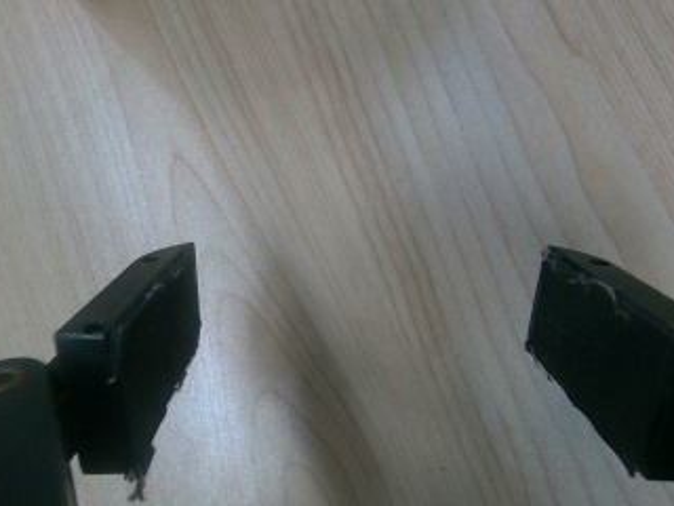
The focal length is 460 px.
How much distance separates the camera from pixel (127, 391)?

The distance between the lens and pixel (127, 391) is 6.6 cm.

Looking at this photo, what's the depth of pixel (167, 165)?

The camera sees pixel (167, 165) at a depth of 14.0 cm.

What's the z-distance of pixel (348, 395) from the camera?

The camera sees pixel (348, 395) at a depth of 13.2 cm.

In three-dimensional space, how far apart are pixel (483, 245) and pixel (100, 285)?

The estimated distance from pixel (100, 285) to pixel (483, 245) is 11.6 cm.

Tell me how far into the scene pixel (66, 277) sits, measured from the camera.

The camera is separated from pixel (66, 277) by 13.5 cm.

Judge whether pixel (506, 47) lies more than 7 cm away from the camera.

Yes.

